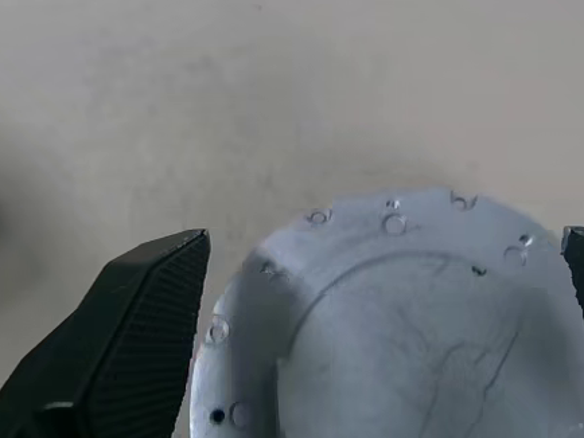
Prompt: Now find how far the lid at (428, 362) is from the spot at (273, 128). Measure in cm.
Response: The 3D distance between the spot at (273, 128) and the lid at (428, 362) comes to 12.0 cm.

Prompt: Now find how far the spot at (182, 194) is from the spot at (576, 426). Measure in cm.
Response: The 3D distance between the spot at (576, 426) and the spot at (182, 194) comes to 13.8 cm.

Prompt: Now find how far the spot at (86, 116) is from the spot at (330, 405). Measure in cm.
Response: The 3D distance between the spot at (330, 405) and the spot at (86, 116) comes to 15.6 cm.

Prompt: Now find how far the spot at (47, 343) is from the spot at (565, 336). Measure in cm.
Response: The 3D distance between the spot at (565, 336) and the spot at (47, 343) comes to 9.4 cm.

